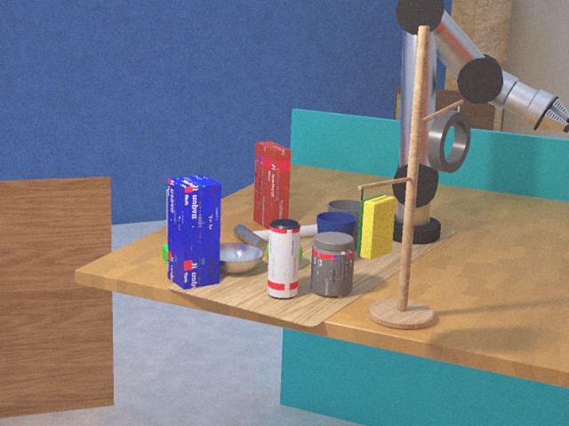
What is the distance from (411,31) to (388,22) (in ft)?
10.373

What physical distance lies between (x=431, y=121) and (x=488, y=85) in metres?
0.134

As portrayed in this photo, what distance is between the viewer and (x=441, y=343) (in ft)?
4.766

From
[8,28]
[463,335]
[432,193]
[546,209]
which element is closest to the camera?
[463,335]

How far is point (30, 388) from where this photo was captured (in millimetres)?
2685

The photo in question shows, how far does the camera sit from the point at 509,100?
6.144 ft

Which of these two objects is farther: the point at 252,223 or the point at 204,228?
the point at 252,223

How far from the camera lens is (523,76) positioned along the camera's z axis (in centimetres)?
473.8

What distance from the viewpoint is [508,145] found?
2355 millimetres

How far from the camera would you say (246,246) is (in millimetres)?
1775

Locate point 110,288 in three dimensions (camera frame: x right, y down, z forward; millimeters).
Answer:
(-319, 140, 1689)

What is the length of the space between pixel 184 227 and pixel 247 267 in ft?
0.527

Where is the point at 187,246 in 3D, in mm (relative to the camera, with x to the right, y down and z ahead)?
(-170, 58, 1609)

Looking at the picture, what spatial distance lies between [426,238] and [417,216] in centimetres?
4.9

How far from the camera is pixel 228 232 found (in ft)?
6.456

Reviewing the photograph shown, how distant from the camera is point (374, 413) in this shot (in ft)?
8.874
